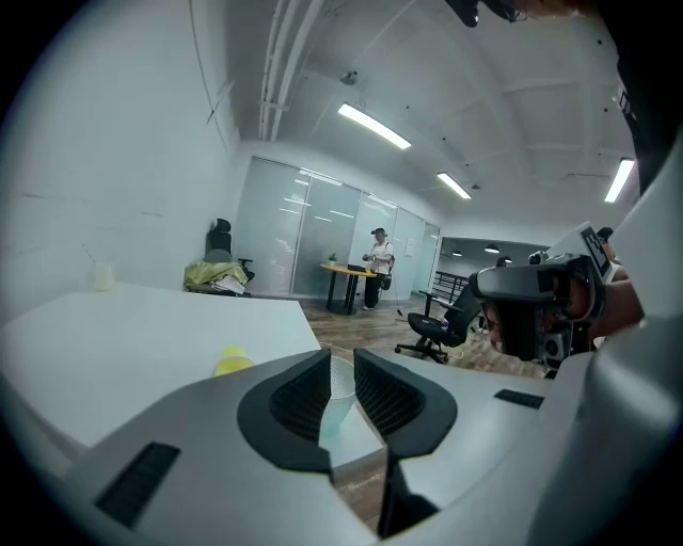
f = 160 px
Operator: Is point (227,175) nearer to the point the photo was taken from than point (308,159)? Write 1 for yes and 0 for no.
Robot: 1
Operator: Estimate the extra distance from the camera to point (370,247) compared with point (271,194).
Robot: ~0.97m
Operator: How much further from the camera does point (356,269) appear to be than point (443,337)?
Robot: ~1.20m
